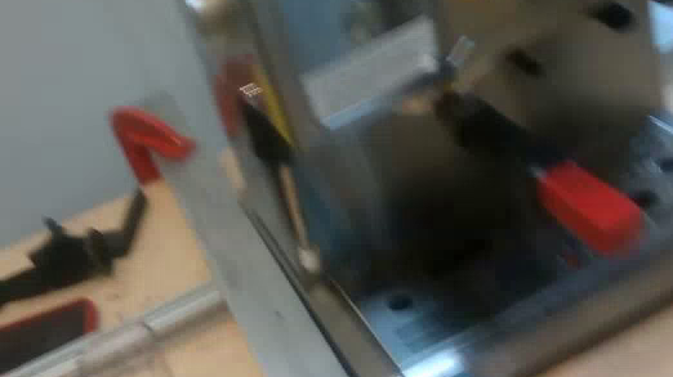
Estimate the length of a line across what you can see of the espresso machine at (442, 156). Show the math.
True span ≈ 33.7 cm
Edges: (250, 217), (660, 89)
Apparent span = √((660 - 250)² + (217 - 89)²) = 430 px
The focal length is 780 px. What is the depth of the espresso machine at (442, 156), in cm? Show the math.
Distance from the camera = focal length × true span / apparent span = 780 × 33.7 / 430 = 61.1 cm
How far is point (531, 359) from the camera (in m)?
0.510
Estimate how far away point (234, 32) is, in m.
0.395
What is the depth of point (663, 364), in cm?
51.6
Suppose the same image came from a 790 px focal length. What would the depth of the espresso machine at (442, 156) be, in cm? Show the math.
Distance from the camera = focal length × true span / apparent span = 790 × 33.7 / 430 = 61.9 cm
